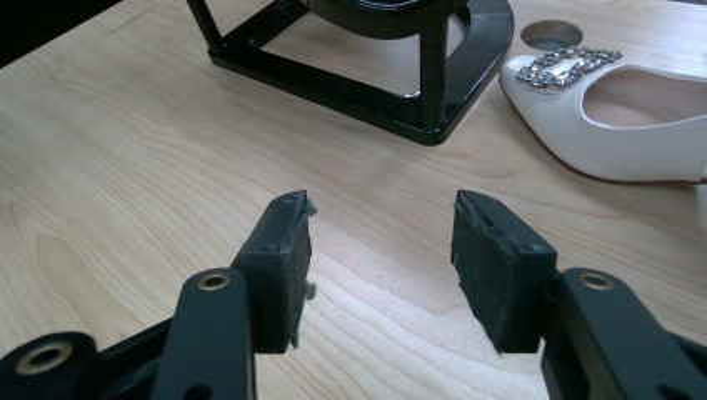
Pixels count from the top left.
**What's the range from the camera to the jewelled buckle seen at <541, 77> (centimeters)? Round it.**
about 23 cm

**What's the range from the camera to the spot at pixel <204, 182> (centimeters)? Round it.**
about 28 cm

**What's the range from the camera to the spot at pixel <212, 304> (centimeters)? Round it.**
about 6 cm

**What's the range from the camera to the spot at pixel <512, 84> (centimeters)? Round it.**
about 25 cm

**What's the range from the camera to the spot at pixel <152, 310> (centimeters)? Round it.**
about 22 cm

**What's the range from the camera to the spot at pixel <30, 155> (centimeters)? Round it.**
about 33 cm

